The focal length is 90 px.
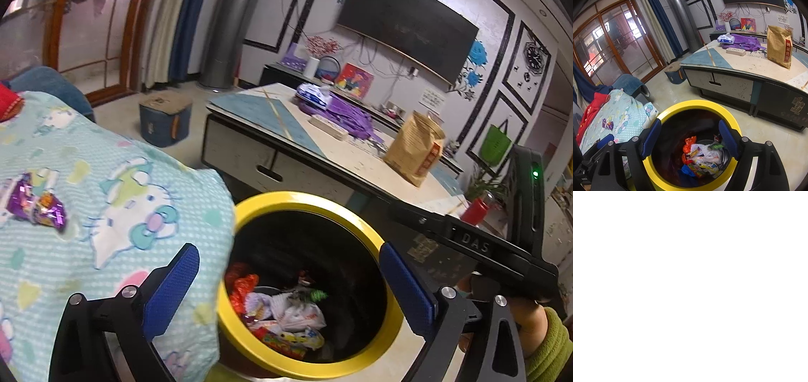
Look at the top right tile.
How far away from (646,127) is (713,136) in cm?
26.7

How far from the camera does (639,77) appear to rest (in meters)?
1.894

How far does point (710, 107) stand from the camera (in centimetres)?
25.5

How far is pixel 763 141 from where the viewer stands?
46.8 cm

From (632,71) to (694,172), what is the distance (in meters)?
2.115

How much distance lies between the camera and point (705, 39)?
2.086 metres

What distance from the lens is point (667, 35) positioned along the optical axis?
1.676 metres

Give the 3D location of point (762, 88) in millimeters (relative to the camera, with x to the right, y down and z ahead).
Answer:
(407, -43, 410)

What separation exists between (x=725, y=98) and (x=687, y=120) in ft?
1.906

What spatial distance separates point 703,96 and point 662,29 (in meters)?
1.669

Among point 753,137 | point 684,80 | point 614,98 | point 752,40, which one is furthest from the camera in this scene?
point 684,80

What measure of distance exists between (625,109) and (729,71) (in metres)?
0.558

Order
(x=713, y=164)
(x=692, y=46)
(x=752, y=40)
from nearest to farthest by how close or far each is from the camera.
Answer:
(x=713, y=164), (x=752, y=40), (x=692, y=46)

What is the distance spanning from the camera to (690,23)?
1.658 metres

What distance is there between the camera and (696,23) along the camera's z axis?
5.885 feet

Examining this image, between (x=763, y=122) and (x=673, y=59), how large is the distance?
211.7 cm

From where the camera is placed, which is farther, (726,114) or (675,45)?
(675,45)

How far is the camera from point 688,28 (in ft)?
5.678

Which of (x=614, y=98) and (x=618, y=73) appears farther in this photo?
(x=618, y=73)

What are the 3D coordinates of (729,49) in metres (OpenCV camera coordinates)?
(0.309, -0.356, 0.620)

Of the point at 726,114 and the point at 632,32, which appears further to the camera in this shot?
the point at 632,32

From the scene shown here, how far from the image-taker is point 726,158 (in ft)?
0.857

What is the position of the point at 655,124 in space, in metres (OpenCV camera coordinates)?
(-0.039, 0.033, 0.097)
